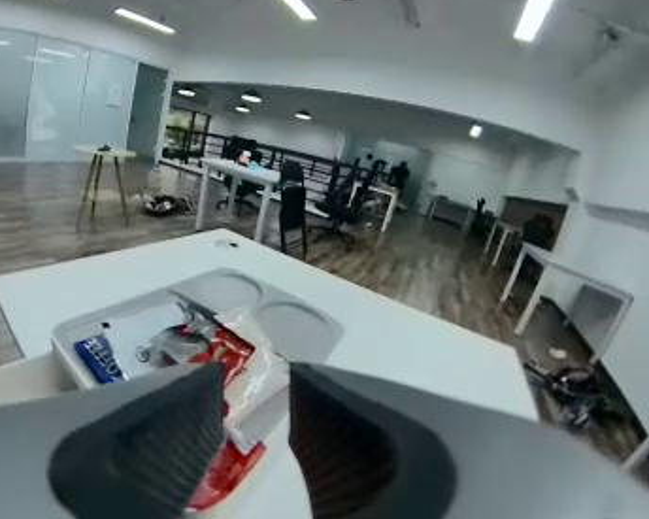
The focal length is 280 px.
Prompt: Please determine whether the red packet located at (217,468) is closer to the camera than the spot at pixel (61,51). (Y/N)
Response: Y

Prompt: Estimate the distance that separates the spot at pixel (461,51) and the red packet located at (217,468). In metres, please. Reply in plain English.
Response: As the crow flies, the spot at pixel (461,51) to the red packet located at (217,468) is 4.73 m.

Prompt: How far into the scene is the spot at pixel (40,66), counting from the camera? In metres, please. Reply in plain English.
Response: The z-distance from the camera to the spot at pixel (40,66) is 2.43 m.

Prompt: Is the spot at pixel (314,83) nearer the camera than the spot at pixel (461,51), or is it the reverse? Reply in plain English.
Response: Of the spot at pixel (314,83) and the spot at pixel (461,51), nearest the camera position is the spot at pixel (461,51).

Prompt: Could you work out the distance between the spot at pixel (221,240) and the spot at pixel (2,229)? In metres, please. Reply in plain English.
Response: A straight line from the spot at pixel (221,240) to the spot at pixel (2,229) would be 2.35 m long.

